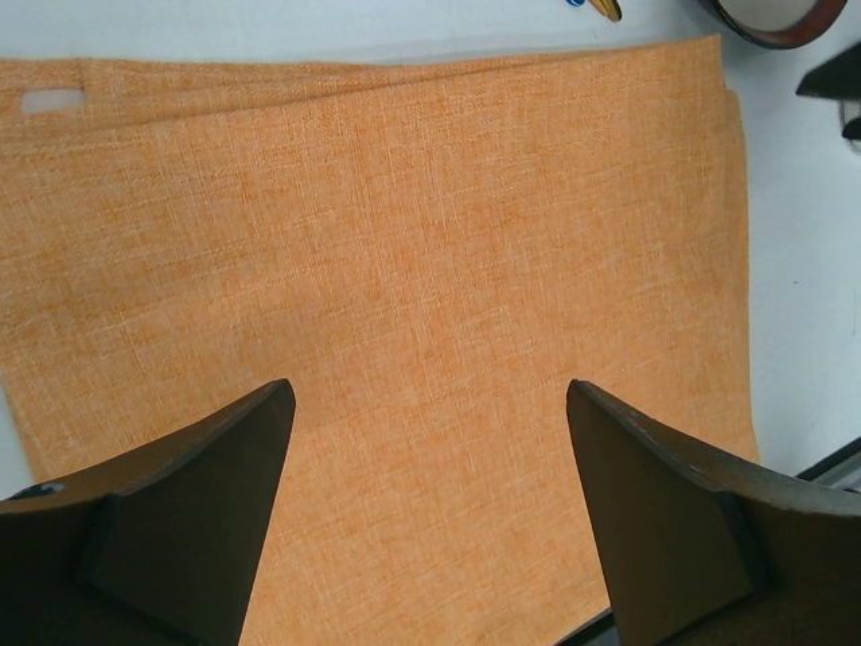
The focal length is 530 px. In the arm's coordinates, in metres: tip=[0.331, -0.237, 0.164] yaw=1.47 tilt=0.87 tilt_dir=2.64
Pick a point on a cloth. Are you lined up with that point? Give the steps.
Cloth: pixel (425, 242)
Spot straight below the gripper: (317, 338)
Offset right in the picture ~ 0.062 m
Offset up in the picture ~ 0.051 m
Picture right, in the arm's axes = (cos(yaw), sin(yaw)) = (cos(1.47), sin(1.47)) = (0.101, 0.995)
Picture up, in the arm's axes = (-sin(yaw), cos(yaw)) = (-0.995, 0.101)
Move = offset right * picture right + offset up * picture up = 0.062 * (0.101, 0.995) + 0.051 * (-0.995, 0.101) = (-0.044, 0.067) m
Goal = tip + move = (0.331, -0.237) + (-0.044, 0.067) = (0.287, -0.170) m
Distance to move = sqrt((-0.044)**2 + 0.067**2) = 0.080 m
Lined up (within 0.02 m)? 0.080 >= 0.02, so no
